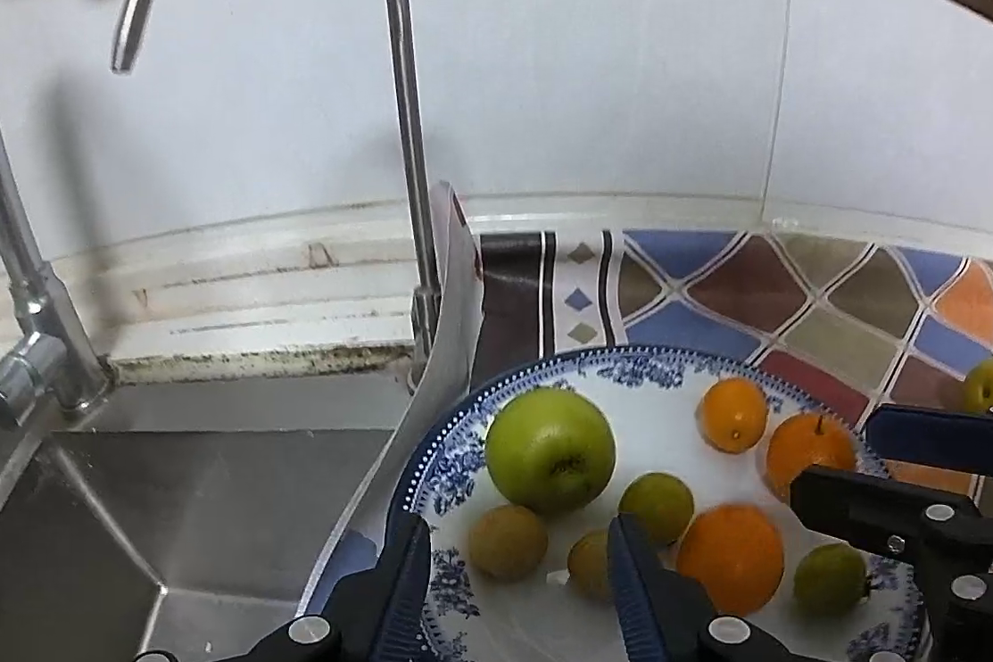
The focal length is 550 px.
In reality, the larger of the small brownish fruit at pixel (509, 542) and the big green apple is the big green apple.
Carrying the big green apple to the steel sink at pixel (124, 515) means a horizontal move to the left in the frame.
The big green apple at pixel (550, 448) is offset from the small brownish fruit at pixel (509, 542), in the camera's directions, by 14 mm to the right, 33 mm up and 7 mm forward.
